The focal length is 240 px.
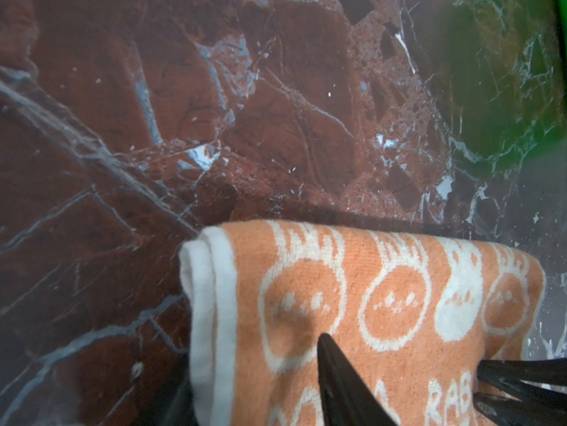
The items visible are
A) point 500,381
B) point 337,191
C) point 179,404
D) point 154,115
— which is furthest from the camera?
point 500,381

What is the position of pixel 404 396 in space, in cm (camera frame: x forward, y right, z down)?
(13.3, 6.3, 9.0)

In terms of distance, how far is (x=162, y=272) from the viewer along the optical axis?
88 mm

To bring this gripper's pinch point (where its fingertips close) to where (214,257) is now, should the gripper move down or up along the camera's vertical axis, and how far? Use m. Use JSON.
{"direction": "up", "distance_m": 0.038}

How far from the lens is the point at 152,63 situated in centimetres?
8.8

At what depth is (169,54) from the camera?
0.09 meters

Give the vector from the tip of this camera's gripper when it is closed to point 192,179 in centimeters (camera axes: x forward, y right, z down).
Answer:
(0.1, -2.8, -6.3)

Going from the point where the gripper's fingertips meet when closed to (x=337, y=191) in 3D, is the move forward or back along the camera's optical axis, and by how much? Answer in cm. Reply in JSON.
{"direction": "forward", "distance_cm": 4.0}

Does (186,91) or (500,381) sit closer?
(186,91)

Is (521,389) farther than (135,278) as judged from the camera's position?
Yes

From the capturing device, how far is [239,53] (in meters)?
0.11

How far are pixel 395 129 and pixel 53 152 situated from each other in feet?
0.57

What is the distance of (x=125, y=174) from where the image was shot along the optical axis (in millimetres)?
83

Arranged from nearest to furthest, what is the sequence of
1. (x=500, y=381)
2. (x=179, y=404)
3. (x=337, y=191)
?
(x=179, y=404)
(x=337, y=191)
(x=500, y=381)

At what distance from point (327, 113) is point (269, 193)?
5.5 cm

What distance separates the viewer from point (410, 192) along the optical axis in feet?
0.54

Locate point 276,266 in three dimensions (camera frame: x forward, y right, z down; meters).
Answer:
(0.081, -0.003, 0.017)

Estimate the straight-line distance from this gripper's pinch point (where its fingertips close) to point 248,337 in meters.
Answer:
0.02

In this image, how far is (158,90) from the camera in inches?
3.52

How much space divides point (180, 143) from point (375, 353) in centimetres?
12.7

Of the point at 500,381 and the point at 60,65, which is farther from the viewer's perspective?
the point at 500,381

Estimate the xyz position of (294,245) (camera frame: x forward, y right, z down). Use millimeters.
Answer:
(86, 4, 11)

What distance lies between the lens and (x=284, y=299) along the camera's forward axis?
0.08 meters

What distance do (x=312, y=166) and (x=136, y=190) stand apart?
0.08 metres

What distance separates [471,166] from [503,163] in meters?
0.05

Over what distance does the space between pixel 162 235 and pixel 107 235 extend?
0.059 feet

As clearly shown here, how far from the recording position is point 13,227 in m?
0.07
